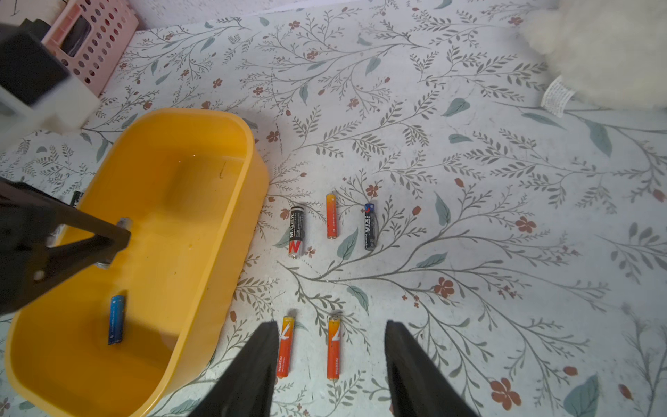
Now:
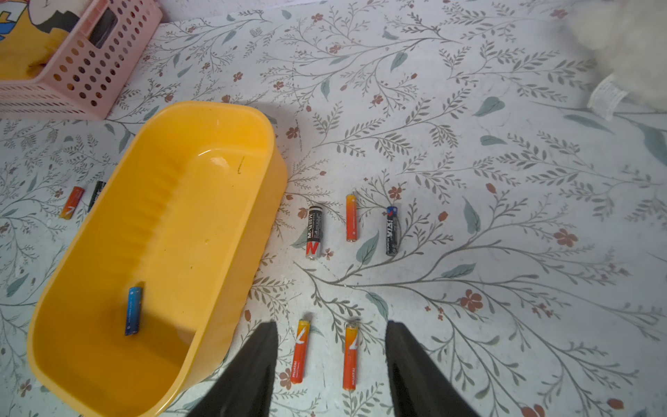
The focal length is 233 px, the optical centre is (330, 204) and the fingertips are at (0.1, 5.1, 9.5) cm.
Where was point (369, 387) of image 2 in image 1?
[352, 375]
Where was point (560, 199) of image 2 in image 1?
[520, 190]
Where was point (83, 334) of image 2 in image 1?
[64, 346]
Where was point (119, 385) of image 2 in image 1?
[103, 393]
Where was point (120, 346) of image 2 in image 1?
[103, 355]
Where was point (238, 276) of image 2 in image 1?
[222, 278]
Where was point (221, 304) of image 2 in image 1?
[204, 306]
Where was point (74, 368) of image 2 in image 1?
[55, 381]
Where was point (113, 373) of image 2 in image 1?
[96, 382]
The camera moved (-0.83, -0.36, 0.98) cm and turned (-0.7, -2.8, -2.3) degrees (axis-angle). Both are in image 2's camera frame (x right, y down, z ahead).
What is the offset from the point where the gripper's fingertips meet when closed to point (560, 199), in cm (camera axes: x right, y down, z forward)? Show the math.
In image 1: (520, 190)
Lens distortion: small
With the camera's turn undone = (520, 190) rotated by (0.7, 2.8, 2.3) degrees = (540, 195)
Parallax in x = 540 - 560 = -20 px
Pixels from centre = 540 - 330 = 210 px
Depth = (focal length * move right - pixels from centre * move ahead) / parallax = (233 * (-0.83) - 210 * 0.98) / (-20) = (-193.39 - 205.8) / (-20) = -399.19 / (-20) = 20.0 cm
Right of the camera = (x - centre x) * depth / focal length = (560 - 330) * 20.0 / 233 = 19.7 cm
Down from the camera = (y - centre y) * depth / focal length = (199 - 204) * 20.0 / 233 = -0.4 cm
Offset = (right, down, depth) - fingertips = (19.7, -0.4, 20.0) - (0.1, 5.1, 9.5) = (19.6, -5.5, 10.5) cm
If I closed now, would that point be between the fingertips? no
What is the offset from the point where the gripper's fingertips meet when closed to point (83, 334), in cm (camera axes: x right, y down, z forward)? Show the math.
In image 1: (64, 346)
Lens distortion: small
With the camera's turn undone = (64, 346) rotated by (0.7, 2.8, 2.3) degrees = (86, 325)
Parallax in y = 325 - 334 = -9 px, too small to triangulate
Depth by eye ~ 21.7 cm
Right of the camera ~ -23.0 cm
Down from the camera ~ 11.4 cm
Offset = (right, down, depth) - fingertips = (-23.0, 11.4, 21.7) - (0.1, 5.1, 9.5) = (-23.1, 6.3, 12.2) cm
If I closed now, would that point be between the fingertips? no
